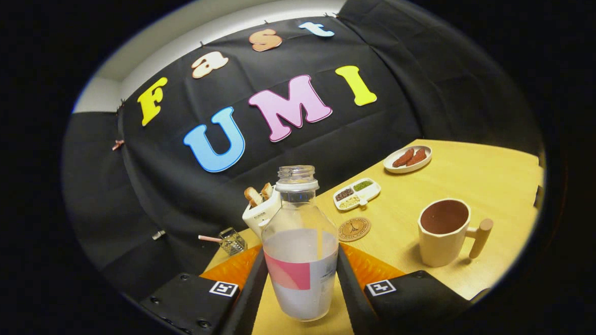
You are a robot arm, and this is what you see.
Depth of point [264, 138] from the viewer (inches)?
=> Approx. 29.2 inches.
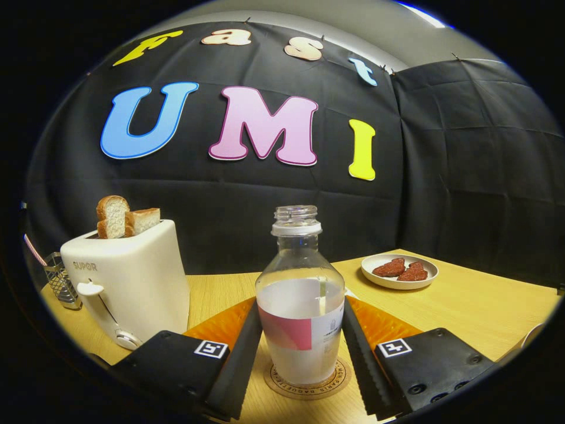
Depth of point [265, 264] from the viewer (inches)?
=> Approx. 21.8 inches.
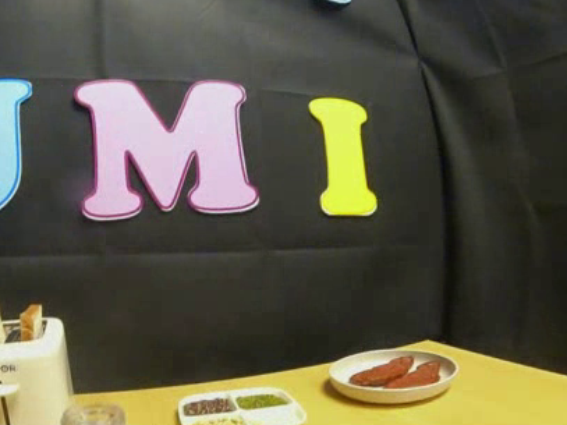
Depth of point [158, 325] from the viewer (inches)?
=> Approx. 29.5 inches.
